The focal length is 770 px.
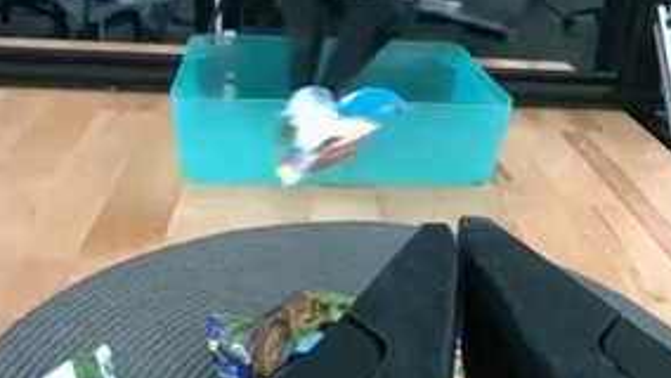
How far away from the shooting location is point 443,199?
22.33 inches

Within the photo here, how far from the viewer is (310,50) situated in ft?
1.25

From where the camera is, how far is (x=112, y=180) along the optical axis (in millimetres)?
568

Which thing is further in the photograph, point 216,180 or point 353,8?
point 216,180

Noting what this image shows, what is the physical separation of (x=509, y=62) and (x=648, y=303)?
0.47 m

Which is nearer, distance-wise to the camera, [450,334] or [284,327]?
[450,334]

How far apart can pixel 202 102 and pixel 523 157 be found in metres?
0.28

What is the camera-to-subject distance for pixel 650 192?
0.59 meters

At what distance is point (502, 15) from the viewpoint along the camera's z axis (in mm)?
359

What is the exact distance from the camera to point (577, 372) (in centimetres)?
6.4

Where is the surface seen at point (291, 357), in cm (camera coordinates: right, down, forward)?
(-2.1, 8.0, 37.8)

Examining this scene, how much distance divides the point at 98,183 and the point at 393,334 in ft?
1.72

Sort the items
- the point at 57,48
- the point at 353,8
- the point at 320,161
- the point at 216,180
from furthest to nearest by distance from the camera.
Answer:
the point at 57,48, the point at 216,180, the point at 353,8, the point at 320,161

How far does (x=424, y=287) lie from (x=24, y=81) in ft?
2.46

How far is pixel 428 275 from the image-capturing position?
0.276 ft

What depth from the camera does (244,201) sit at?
54.7 centimetres

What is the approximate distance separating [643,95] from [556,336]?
759 mm

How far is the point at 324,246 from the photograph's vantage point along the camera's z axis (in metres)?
0.49

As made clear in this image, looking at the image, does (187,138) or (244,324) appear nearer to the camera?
(244,324)

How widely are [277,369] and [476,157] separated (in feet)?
0.89

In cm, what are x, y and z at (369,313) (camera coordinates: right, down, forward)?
(0.3, 1.2, 7.6)

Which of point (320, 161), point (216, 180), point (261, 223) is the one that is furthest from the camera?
point (216, 180)

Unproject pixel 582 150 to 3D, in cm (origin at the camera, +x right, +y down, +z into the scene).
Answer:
(22.1, -3.5, 67.4)
